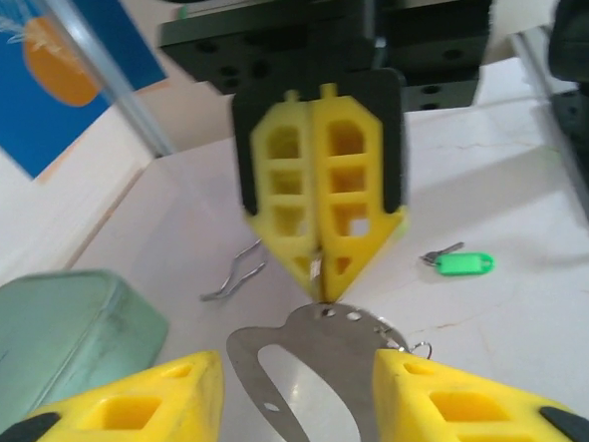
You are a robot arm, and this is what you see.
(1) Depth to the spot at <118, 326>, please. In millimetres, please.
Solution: approximately 376 millimetres
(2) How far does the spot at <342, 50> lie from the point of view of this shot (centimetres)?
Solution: approximately 10.8 centimetres
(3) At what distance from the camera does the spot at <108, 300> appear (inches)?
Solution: approximately 14.8 inches
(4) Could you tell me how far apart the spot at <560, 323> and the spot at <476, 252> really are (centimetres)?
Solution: approximately 8.6 centimetres
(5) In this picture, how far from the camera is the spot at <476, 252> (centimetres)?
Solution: approximately 34.7 centimetres
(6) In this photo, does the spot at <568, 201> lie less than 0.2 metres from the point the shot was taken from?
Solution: no
